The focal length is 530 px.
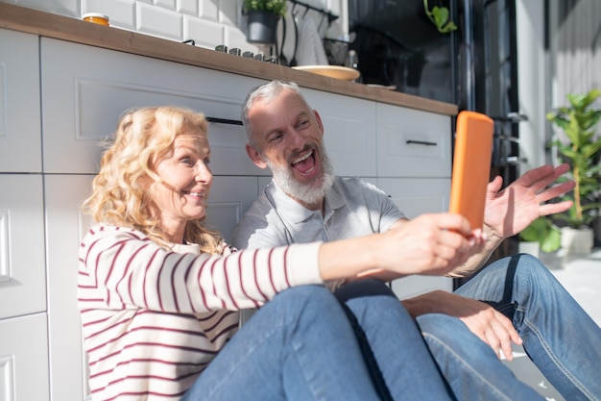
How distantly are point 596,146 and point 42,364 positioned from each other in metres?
4.18

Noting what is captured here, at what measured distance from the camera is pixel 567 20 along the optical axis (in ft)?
14.8

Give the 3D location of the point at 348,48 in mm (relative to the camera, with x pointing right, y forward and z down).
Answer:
(225, 2455, -702)

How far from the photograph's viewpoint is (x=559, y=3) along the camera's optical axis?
455 cm

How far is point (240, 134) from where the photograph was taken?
1345mm

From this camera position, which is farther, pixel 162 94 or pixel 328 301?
pixel 162 94

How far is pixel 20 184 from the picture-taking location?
36.4 inches

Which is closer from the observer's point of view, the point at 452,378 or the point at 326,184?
the point at 452,378

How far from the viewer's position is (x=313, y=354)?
0.71 metres

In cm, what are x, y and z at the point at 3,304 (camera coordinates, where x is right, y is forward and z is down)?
(-51, 90, 18)

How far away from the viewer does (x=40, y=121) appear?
95cm

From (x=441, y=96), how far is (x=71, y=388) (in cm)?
205

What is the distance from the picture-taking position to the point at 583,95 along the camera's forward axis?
4176 millimetres

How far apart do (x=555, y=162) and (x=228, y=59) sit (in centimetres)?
407

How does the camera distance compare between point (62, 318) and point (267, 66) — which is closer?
point (62, 318)

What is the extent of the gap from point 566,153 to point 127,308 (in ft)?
13.2

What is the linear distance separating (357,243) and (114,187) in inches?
17.7

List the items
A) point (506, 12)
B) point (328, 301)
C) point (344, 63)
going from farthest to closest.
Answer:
point (506, 12), point (344, 63), point (328, 301)

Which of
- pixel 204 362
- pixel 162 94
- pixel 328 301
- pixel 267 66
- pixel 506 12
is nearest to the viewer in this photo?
pixel 328 301

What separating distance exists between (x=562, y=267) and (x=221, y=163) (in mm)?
2918

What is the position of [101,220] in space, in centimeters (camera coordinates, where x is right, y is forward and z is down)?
(-35, 94, 4)

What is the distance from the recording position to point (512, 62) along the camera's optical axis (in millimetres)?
2871

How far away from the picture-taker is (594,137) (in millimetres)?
4340
